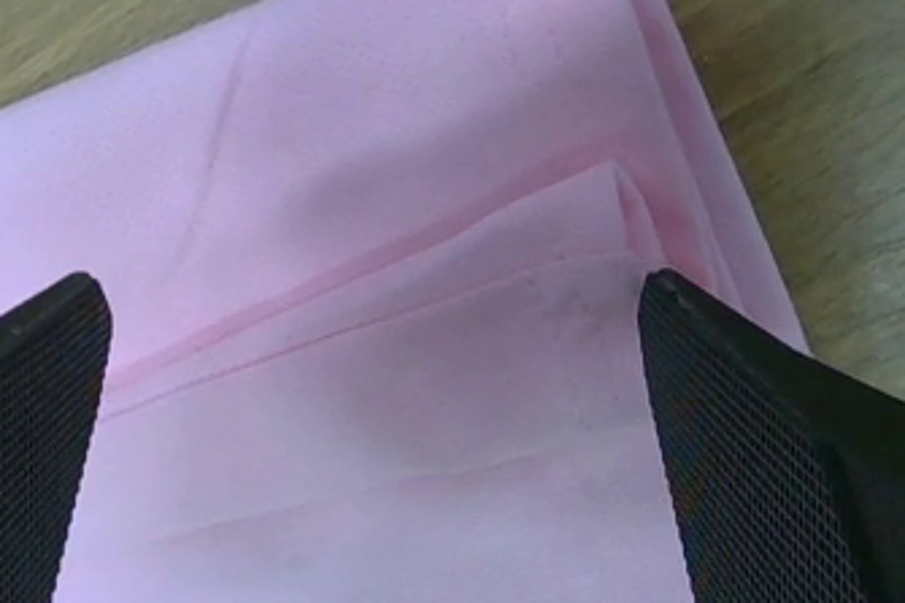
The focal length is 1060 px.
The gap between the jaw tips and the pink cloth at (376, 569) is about 2.8 inches.
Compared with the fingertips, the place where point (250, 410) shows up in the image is lower.
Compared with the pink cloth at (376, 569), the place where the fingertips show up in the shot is higher.
